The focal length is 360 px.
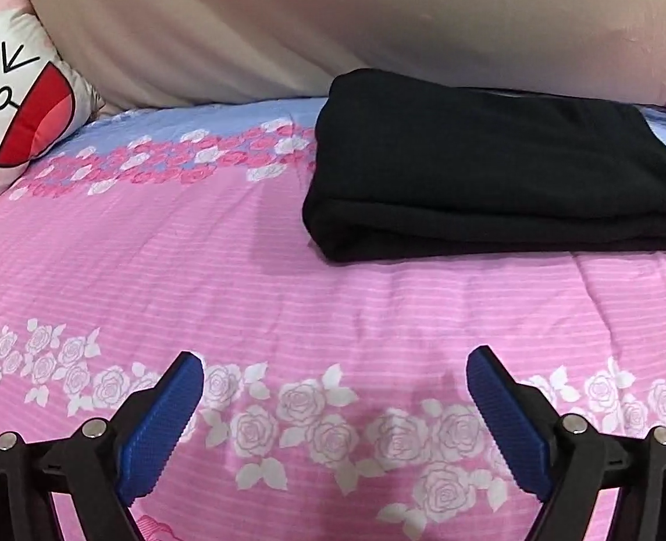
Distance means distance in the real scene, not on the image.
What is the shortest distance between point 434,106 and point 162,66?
1.253 ft

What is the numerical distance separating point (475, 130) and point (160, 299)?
0.765 feet

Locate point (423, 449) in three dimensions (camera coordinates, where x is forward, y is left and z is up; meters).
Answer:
(0.126, -0.036, -0.071)

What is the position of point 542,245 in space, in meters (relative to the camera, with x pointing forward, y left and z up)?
(0.192, -0.129, 0.014)

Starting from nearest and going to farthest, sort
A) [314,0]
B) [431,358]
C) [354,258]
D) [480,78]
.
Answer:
[431,358]
[354,258]
[314,0]
[480,78]

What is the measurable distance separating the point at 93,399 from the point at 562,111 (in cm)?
40.2

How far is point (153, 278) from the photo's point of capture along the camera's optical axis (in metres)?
0.209

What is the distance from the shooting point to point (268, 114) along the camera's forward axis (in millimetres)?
400

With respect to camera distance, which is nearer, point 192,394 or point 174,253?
point 192,394

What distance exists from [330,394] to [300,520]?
5.7 centimetres

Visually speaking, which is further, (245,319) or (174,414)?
(245,319)

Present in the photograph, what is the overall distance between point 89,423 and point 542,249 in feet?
0.778

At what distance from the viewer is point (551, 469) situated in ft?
0.193

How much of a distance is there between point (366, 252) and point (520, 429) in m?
0.137

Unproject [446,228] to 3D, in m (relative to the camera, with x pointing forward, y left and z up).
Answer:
(0.179, -0.059, 0.022)

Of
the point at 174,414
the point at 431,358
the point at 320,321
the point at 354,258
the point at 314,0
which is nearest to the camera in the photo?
the point at 174,414

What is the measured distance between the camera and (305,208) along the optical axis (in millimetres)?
186

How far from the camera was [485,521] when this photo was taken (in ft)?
0.330

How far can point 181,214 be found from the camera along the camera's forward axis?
259mm

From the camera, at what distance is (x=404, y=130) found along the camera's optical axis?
21.2 cm

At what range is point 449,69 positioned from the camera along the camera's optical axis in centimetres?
34.9

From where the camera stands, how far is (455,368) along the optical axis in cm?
15.1

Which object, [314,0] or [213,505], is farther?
[314,0]
